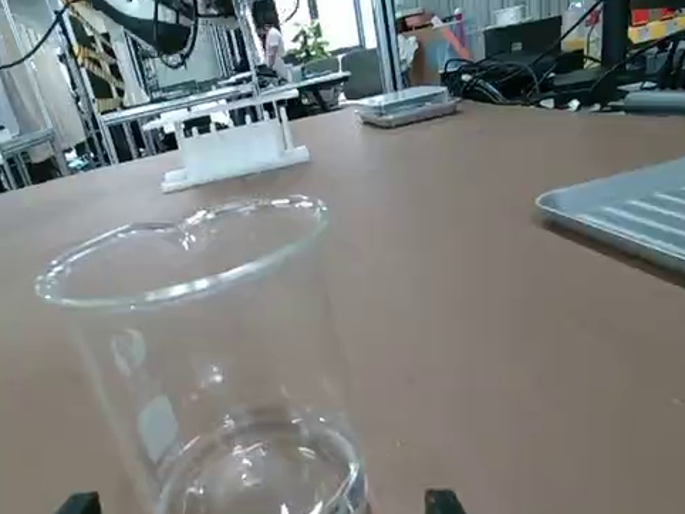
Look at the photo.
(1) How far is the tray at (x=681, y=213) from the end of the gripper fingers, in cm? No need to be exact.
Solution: 32
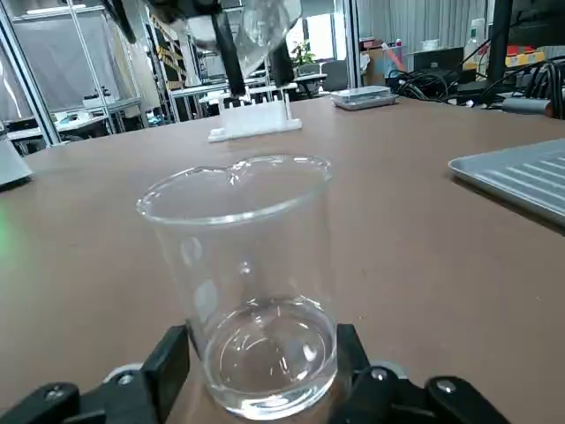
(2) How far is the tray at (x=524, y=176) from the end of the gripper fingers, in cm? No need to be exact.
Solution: 32
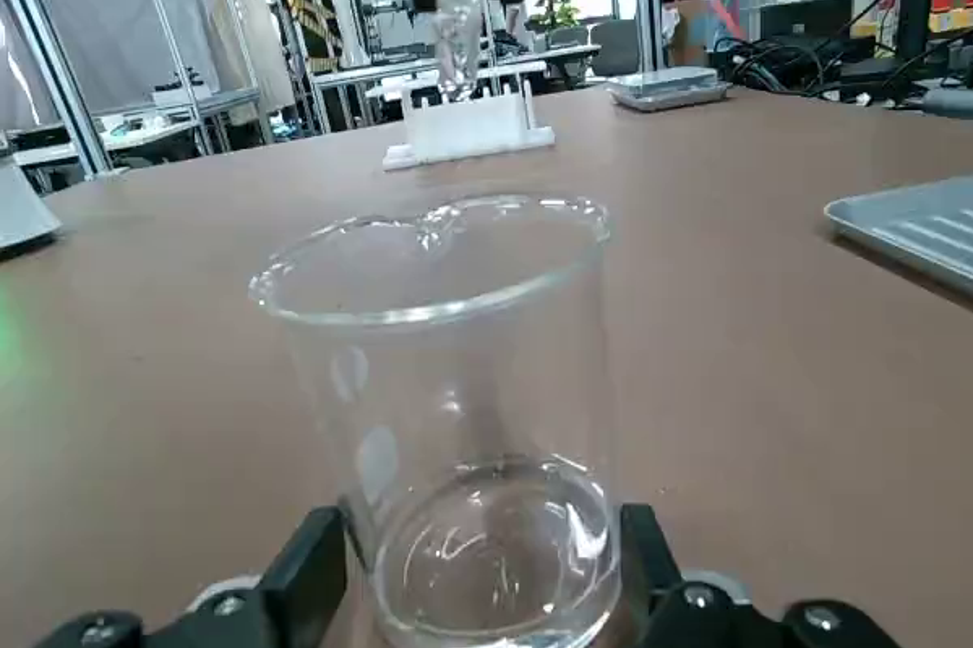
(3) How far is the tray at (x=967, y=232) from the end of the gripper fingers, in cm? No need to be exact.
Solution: 32
